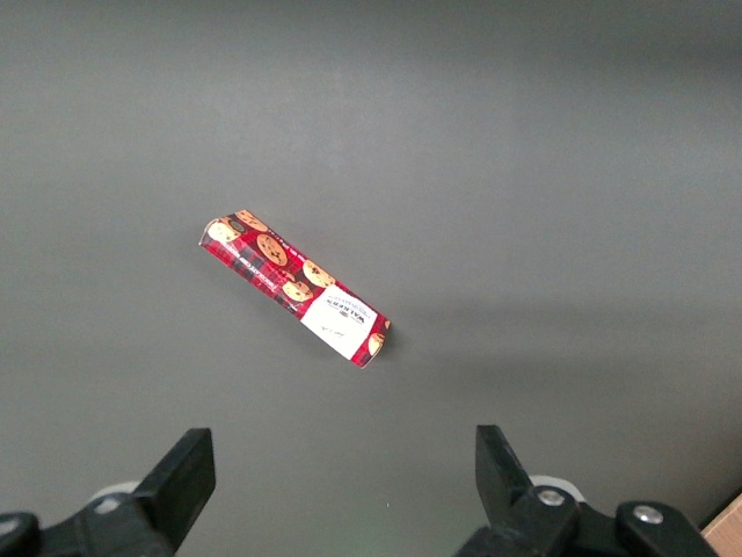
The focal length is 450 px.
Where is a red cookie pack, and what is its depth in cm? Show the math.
Location: (238, 238)
Endpoints: (214, 220), (379, 348)
Span in pixels = sqrt((379 - 214)^2 + (348 - 220)^2) = 209 px
Actual span ≈ 24.4 cm
Depth = focal length * actual span / span in pixels = 450 * 24.4 / 209 = 52.5 cm
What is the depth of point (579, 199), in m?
0.544
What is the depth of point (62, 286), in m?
0.566
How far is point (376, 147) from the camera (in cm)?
53.3
